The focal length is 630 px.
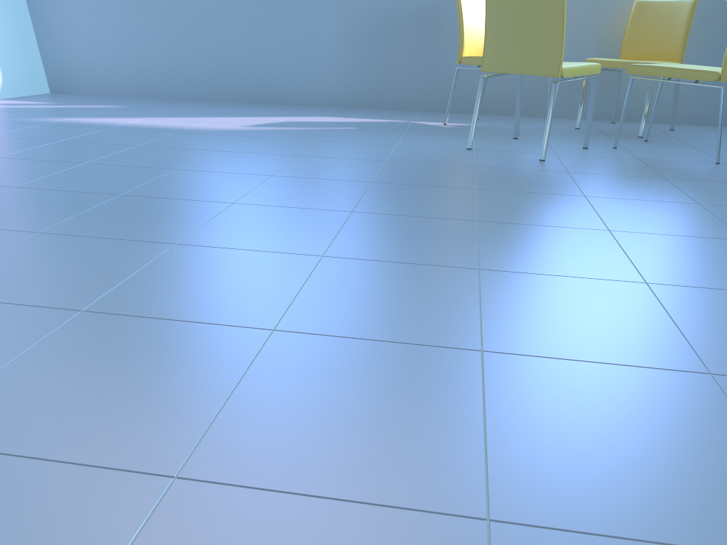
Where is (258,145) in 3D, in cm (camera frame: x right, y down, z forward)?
(-46, -56, 276)

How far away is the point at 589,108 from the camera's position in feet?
9.39

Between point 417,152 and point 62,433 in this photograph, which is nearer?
point 62,433

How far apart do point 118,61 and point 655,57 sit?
3.43 meters

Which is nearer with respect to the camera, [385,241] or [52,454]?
[52,454]

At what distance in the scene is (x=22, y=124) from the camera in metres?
3.10

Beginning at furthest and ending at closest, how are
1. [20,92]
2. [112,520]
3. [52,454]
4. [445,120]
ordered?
[20,92]
[445,120]
[52,454]
[112,520]

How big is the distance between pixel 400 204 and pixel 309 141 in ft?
3.75

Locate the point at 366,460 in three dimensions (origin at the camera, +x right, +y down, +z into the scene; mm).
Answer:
(4, 227, 758)

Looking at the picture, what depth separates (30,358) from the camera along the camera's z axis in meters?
0.96

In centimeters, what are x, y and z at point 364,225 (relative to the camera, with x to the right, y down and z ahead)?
(0, -13, 168)

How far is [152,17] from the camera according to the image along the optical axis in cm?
418

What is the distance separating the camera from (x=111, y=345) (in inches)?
39.8

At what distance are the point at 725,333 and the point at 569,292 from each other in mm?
284

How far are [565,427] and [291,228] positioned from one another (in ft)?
3.17

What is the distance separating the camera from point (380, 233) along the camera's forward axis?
1.61 m

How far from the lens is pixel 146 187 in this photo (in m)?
1.99

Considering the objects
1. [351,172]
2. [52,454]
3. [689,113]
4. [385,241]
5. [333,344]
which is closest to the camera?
[52,454]

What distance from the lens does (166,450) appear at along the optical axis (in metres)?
0.76

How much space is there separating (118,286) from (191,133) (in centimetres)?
192

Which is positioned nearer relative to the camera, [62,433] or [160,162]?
[62,433]

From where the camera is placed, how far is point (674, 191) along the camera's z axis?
2.16 metres

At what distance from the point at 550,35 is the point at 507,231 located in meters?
1.23
